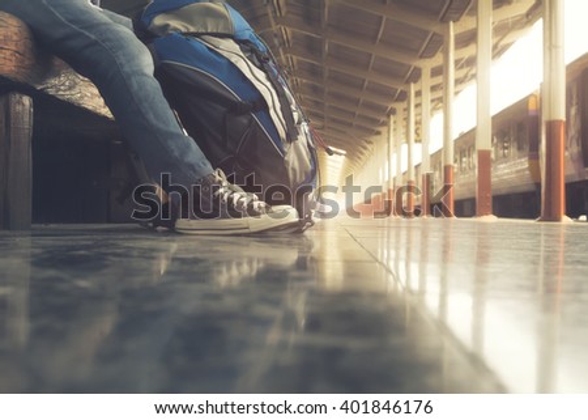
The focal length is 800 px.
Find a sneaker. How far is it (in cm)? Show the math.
Position in the image: (233, 211)
Edges: (180, 215), (298, 217)
Size in pixels = √((298 - 180)² + (217 - 215)²) = 118 px
Actual size ≈ 26.3 cm
Depth = focal length · actual size / size in pixels = 800 · 26.3 / 118 = 178.3 cm
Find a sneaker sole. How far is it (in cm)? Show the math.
Position in the image: (241, 224)
Edges: (175, 229), (298, 219)
Size in pixels = √((298 - 175)² + (229 - 219)²) = 123 px
Actual size ≈ 27.7 cm
Depth = focal length · actual size / size in pixels = 800 · 27.7 / 123 = 180.2 cm
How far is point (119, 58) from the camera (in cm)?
180.5
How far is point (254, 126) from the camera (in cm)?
207.7
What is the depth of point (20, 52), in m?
1.929
